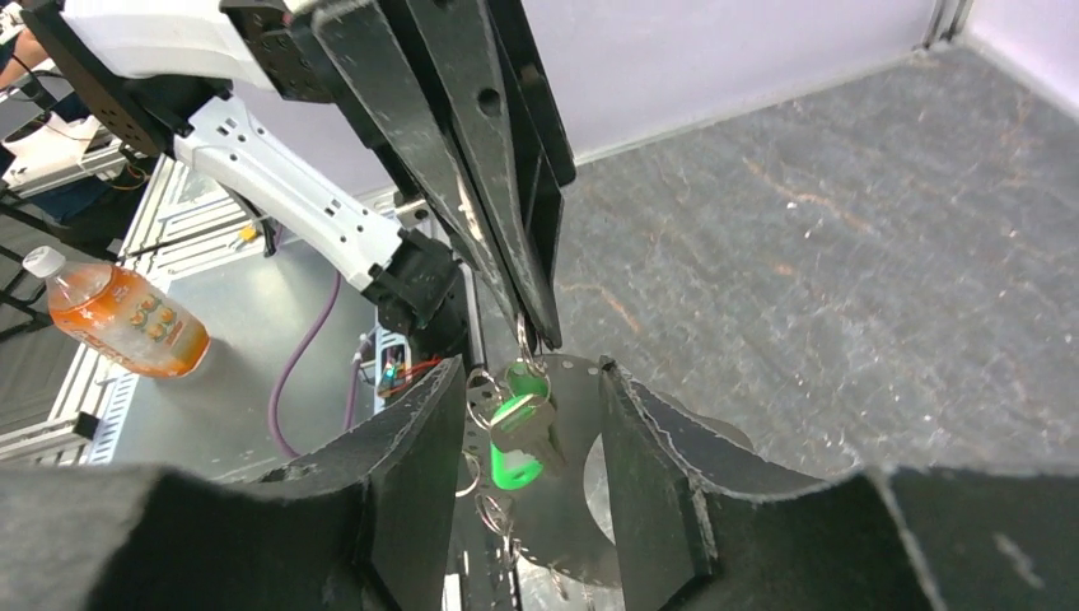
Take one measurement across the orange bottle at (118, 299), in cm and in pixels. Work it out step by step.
Physical size ≈ 9.3 cm
Opposite edges: (91, 346), (134, 273)
Size in pixels = √((134 − 91)² + (346 − 273)²) = 85 px
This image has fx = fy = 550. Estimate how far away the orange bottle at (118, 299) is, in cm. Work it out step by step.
Depth = focal length × physical size / size in pixels = 550 × 9.3 / 85 = 60.2 cm
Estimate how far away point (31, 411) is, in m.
1.906
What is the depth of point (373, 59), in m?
0.166
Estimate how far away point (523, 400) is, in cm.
18.4
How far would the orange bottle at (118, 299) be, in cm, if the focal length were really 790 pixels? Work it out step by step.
Depth = focal length × physical size / size in pixels = 790 × 9.3 / 85 = 86.4 cm
